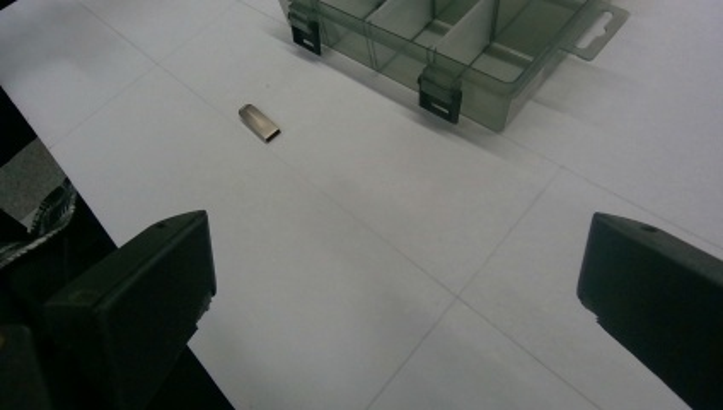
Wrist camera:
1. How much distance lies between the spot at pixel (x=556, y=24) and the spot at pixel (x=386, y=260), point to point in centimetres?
19.0
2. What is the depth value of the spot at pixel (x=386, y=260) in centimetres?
19.4
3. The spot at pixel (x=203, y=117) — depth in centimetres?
26.9
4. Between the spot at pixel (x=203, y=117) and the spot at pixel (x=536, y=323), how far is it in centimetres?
24.9
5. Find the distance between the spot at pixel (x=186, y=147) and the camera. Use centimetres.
25.8
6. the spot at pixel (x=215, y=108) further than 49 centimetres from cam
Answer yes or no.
No.
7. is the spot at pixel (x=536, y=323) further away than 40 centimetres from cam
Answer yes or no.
No.
